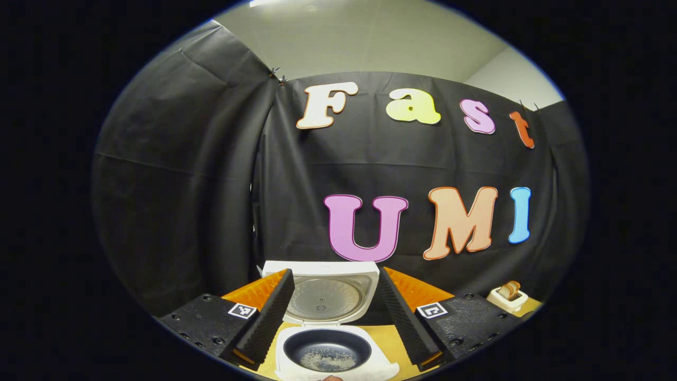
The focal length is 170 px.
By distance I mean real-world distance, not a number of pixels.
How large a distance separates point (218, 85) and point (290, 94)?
1.612 feet

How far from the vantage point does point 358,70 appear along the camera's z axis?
76.0 centimetres

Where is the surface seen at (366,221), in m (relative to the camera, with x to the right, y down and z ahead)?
(0.105, 0.125, 0.633)

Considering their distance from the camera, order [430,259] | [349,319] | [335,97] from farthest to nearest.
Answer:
[335,97], [430,259], [349,319]

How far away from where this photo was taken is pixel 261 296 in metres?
0.088

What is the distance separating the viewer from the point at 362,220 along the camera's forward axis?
638 millimetres

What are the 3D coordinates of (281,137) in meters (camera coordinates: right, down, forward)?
(-0.273, -0.295, 0.730)

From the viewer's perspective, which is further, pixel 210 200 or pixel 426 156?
pixel 426 156

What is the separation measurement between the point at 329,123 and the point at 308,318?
829 millimetres

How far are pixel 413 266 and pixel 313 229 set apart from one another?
17.40 inches

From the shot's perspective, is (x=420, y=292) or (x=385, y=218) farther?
(x=385, y=218)

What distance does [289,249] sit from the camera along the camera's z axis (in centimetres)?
65.7

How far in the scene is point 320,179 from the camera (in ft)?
2.291

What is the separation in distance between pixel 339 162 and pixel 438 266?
2.111 ft

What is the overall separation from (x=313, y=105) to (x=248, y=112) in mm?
324

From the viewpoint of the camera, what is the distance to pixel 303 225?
684 millimetres

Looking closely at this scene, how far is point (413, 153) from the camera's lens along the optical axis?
0.606 m

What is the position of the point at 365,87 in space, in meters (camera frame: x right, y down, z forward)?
(0.137, -0.607, 0.698)

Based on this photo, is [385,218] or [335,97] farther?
[335,97]

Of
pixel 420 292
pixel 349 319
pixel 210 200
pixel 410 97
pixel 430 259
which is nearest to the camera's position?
pixel 420 292

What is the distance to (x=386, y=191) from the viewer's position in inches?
24.42

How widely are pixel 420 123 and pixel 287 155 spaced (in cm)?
61.6

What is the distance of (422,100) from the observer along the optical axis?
24.26 inches
